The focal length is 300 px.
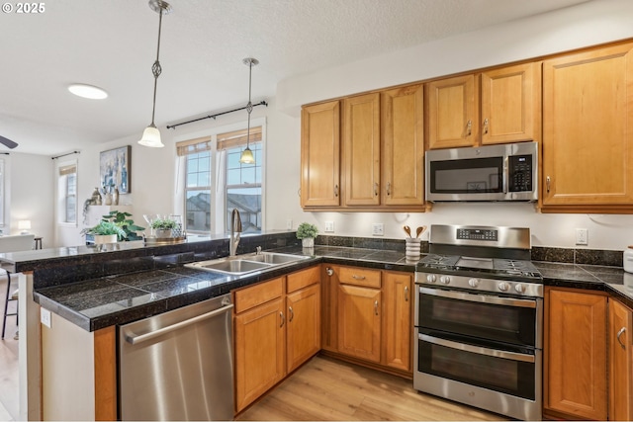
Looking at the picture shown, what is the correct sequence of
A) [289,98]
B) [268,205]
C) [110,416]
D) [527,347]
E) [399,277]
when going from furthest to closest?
[268,205] > [289,98] > [399,277] > [527,347] > [110,416]

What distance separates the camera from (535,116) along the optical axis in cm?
208

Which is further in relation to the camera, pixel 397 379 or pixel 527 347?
pixel 397 379

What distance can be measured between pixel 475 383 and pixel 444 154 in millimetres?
1644

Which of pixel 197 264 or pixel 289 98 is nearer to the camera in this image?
pixel 197 264

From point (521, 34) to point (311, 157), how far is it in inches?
75.2

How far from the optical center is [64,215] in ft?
23.4

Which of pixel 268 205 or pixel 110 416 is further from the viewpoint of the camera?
pixel 268 205

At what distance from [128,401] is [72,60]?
297 centimetres

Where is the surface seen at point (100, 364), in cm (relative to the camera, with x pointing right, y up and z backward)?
(-87, -62, -119)

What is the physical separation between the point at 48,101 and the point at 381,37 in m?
4.11

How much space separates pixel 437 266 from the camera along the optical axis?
2.10 metres

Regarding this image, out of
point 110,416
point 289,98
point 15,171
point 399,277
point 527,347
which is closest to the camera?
point 110,416

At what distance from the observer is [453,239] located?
253cm

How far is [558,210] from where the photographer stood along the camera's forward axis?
206 cm

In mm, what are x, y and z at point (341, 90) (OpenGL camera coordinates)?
(240, 1148, -2809)

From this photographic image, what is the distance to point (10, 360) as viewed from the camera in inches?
101

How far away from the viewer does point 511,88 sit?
2.15 meters

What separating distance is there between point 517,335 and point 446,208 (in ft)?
3.71

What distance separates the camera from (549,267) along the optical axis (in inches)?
82.4

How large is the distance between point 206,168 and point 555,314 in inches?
166

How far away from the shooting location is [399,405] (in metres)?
2.01

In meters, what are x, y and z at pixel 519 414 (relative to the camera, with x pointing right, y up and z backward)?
(1.26, -1.26, -1.83)
